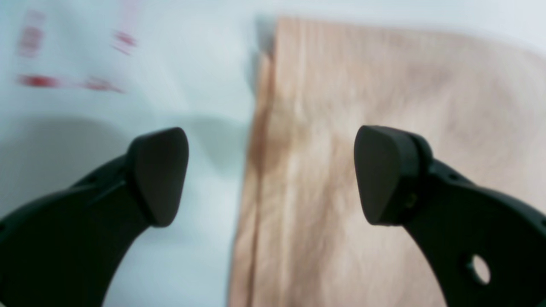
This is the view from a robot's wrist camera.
Distance of the spot at pixel <339, 273> from the lens?

About 16.5 centimeters.

Say the depth of the T-shirt at pixel <384, 85>.

About 18.3 centimeters.

distance from camera to the spot at pixel <455, 275>?

About 6.1 centimeters.

Let me check the distance from the T-shirt at pixel <384, 85> to the spot at pixel <284, 127>.

About 8.6 centimeters.

How far is the spot at pixel <339, 273> to the spot at pixel <133, 128>?

About 18.4 centimeters.

Tell me if the spot at pixel <497, 27> is nearer to the camera than 40 centimeters. Yes or no?

Yes.

